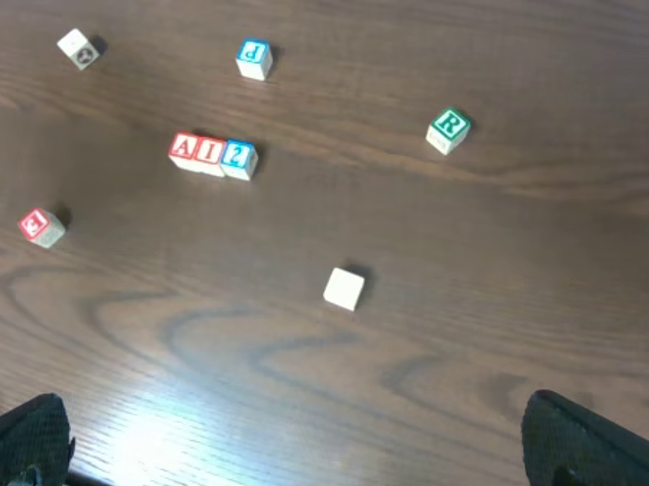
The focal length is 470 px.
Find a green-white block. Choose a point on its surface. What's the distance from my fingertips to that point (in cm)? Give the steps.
Where the fingertips would meet: at (287, 429), depth: about 9.5 cm
Green-white block: at (447, 130), depth: about 47.1 cm
Ahead = object depth - fingertip depth = 47.1 - 9.5 = 37.6 cm
Right of the fingertips: about 16.1 cm
Down from the fingertips: about -16.3 cm
Straight-line distance = sqrt(ahead^2 + right^2 + down^2) = sqrt(37.6^2 + 16.1^2 + (-16.3)^2) = 44.0 cm
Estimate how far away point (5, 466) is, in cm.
7.6
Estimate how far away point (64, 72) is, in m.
0.60
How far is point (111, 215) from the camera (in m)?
0.54
